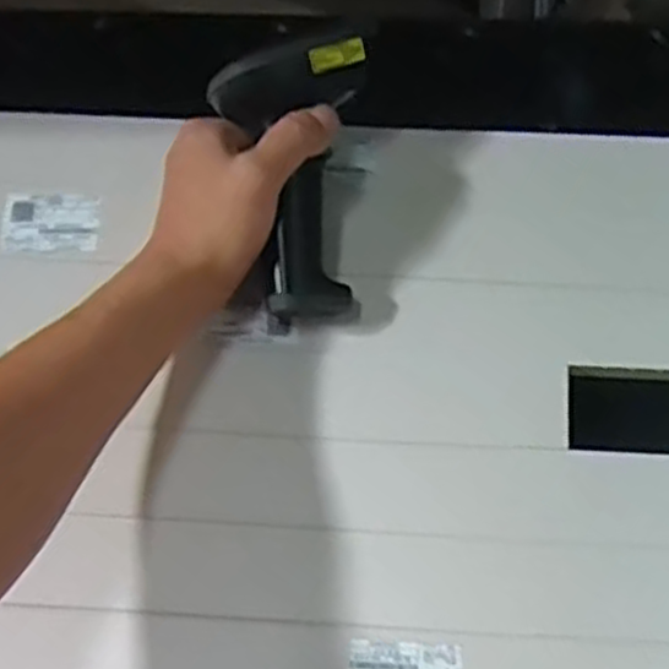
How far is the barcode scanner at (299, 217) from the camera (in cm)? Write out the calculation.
Edges: (284, 41), (321, 323)
Real size ≈ 15.8 cm
Size in pixels = sqrt((321 - 284)^2 + (323 - 41)^2) = 284 px
Focal length ≈ 910 px
Depth = focal length * real size / size in pixels = 910 * 15.8 / 284 = 50.6 cm
